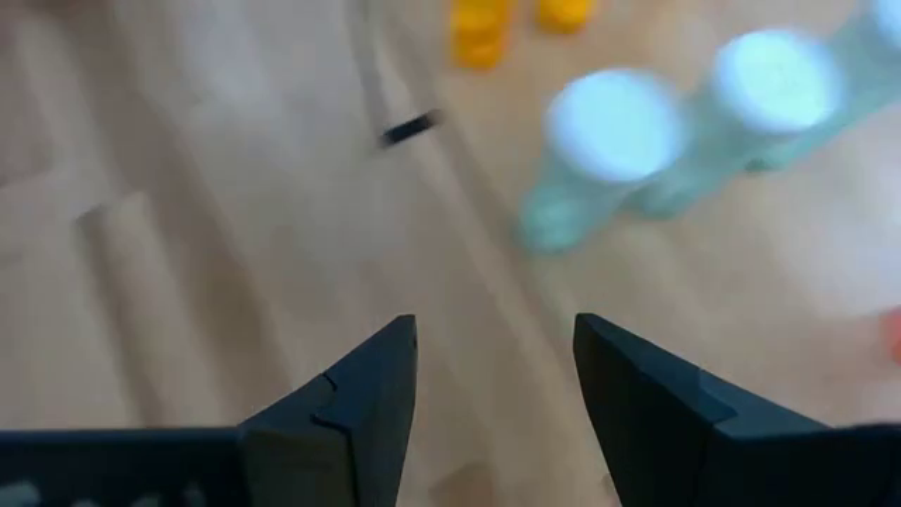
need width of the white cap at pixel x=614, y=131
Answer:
2.8 cm.
